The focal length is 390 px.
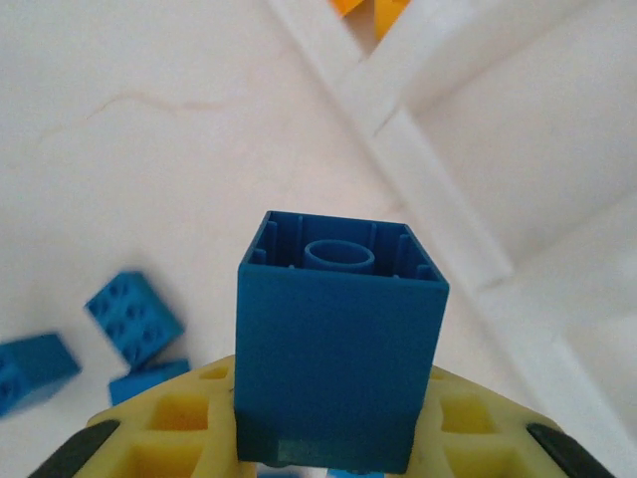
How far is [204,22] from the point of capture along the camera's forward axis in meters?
0.244

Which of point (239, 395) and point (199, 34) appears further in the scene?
point (199, 34)

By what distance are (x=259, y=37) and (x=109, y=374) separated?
0.742 feet

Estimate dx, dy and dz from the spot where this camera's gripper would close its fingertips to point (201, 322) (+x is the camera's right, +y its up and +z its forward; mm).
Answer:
(-70, -16, 138)

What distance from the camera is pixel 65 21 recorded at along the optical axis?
25.7cm

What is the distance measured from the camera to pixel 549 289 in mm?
154

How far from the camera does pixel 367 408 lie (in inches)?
2.70

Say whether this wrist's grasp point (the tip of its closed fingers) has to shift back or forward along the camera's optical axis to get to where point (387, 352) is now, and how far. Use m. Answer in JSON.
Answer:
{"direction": "back", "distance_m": 0.030}

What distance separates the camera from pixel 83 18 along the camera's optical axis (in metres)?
0.255

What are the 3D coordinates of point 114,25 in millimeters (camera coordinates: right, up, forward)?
(-131, 139, 252)

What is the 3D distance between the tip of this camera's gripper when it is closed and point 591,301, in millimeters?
113

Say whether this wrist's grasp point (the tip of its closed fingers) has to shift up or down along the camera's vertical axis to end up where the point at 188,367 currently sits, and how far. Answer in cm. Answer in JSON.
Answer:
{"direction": "down", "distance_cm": 4.2}

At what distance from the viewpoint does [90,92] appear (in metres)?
0.251

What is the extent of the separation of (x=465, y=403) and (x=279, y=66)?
0.219 meters

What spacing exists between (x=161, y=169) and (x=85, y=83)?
8.1 centimetres

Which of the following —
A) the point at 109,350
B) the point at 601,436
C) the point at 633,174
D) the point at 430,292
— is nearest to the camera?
the point at 430,292

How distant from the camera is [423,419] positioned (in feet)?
0.221

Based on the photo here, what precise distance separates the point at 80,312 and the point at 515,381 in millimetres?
259

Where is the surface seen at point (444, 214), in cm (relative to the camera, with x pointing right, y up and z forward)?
(5.9, 1.1, 18.0)

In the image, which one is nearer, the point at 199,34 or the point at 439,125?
the point at 439,125

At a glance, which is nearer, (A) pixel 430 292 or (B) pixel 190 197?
(A) pixel 430 292

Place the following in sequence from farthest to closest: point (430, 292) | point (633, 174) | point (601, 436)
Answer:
point (633, 174) > point (601, 436) > point (430, 292)

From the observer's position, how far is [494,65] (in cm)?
21.5

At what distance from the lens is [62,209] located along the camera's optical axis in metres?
0.249

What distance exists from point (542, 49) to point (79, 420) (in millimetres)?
347

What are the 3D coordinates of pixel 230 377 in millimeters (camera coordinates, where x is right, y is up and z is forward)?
(-18, -29, 80)

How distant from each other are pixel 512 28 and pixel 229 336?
0.216m
